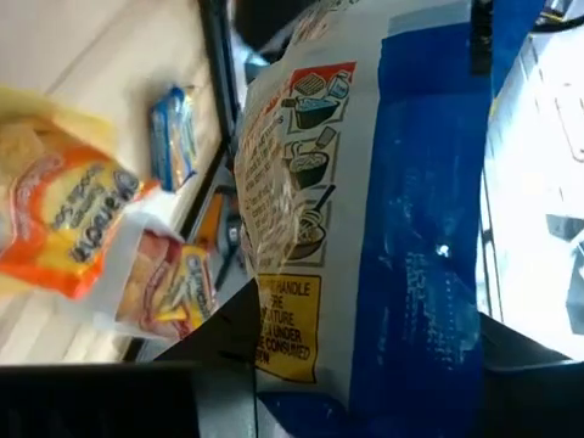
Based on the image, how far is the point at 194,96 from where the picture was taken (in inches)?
25.26

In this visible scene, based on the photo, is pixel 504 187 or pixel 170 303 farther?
pixel 504 187

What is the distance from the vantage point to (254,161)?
9.6cm

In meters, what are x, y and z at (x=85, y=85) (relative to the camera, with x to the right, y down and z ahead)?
(-0.199, -0.129, 0.386)

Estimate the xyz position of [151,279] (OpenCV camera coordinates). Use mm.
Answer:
(-165, 71, 470)

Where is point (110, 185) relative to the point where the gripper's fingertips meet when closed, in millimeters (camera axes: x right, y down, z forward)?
(-144, -42, 178)

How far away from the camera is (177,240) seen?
489 millimetres

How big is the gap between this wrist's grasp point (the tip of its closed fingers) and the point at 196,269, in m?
0.41

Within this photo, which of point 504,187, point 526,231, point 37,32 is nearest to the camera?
point 37,32

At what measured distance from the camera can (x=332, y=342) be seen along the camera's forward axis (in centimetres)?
6.5

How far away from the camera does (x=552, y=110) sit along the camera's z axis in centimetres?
372.2

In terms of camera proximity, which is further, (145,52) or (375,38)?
(145,52)

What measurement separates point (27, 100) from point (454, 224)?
0.34 metres

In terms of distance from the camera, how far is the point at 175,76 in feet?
1.87

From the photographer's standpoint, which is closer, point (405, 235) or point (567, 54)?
point (405, 235)

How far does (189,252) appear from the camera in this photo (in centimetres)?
49.2

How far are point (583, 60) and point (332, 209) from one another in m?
4.64

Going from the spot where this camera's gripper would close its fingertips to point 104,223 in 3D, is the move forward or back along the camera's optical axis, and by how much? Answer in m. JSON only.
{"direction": "forward", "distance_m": 0.174}

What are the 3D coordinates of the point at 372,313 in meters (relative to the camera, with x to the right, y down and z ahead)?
(0.013, 0.015, 0.064)

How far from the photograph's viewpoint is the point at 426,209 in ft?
0.21

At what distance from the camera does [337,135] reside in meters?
0.07

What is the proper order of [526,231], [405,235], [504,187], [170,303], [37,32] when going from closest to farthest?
[405,235] → [37,32] → [170,303] → [526,231] → [504,187]

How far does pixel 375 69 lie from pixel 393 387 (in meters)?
0.06

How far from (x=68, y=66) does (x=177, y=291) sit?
0.853 feet

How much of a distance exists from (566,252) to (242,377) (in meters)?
3.86

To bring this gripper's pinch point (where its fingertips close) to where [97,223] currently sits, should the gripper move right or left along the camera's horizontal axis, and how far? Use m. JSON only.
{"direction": "left", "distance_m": 0.150}
